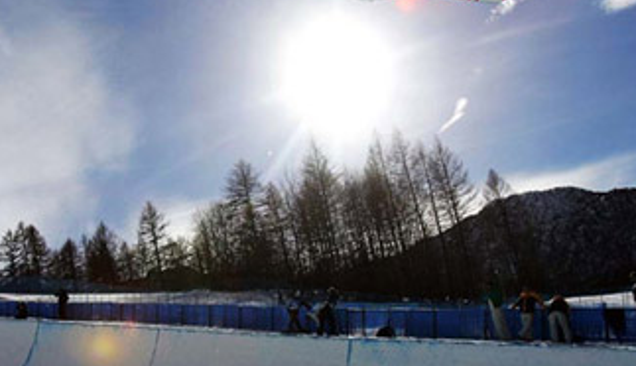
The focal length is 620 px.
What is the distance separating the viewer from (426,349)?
758cm

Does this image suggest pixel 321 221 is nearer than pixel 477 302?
No

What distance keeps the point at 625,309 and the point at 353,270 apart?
128ft

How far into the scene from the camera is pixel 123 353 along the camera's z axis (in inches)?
421

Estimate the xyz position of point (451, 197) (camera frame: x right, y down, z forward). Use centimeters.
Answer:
(958, 90, 4663)

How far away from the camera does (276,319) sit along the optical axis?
1838 centimetres

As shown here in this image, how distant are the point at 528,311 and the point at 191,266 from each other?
5451 centimetres

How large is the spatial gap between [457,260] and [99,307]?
3013cm

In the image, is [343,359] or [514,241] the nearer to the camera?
[343,359]

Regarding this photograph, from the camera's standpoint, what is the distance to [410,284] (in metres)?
48.8

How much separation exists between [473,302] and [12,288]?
46.0 meters

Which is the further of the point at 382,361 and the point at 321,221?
the point at 321,221

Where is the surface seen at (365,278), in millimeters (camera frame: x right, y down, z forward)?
(3564, 7464, 51135)

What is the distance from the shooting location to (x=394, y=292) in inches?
1944

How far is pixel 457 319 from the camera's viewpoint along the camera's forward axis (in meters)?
15.3

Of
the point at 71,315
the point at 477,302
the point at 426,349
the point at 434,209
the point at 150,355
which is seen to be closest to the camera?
the point at 426,349

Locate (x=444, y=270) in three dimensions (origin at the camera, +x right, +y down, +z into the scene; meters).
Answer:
(9.30, 6.42, 48.80)

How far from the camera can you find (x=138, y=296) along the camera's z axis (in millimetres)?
43722

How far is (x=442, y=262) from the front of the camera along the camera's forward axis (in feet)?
163

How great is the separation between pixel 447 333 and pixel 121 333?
7.91m

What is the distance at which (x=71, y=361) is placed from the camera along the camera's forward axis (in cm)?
1136

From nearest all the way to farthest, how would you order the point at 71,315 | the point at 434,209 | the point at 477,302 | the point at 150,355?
the point at 150,355 < the point at 71,315 < the point at 477,302 < the point at 434,209

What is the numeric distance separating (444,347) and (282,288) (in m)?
39.7
